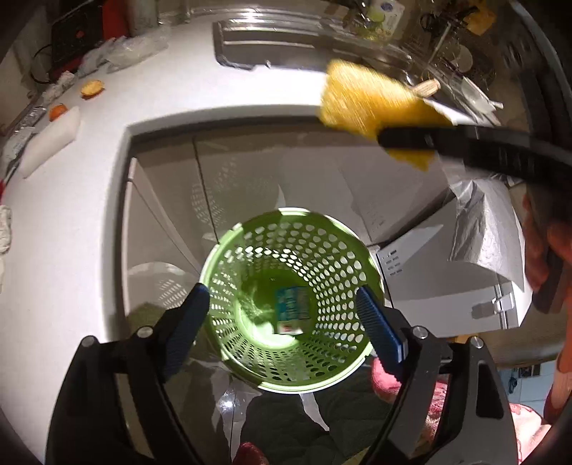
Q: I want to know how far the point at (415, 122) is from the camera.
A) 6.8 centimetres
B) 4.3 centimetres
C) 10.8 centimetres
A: C
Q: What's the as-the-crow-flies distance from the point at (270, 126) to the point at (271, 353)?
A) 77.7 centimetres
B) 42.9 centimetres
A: B
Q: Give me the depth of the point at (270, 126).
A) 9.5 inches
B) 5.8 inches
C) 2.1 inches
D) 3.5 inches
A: A
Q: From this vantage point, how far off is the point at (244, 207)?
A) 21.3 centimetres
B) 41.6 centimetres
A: B
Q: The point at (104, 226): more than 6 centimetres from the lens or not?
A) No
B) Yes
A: B
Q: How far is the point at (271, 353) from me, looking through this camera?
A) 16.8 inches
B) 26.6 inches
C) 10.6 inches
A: A
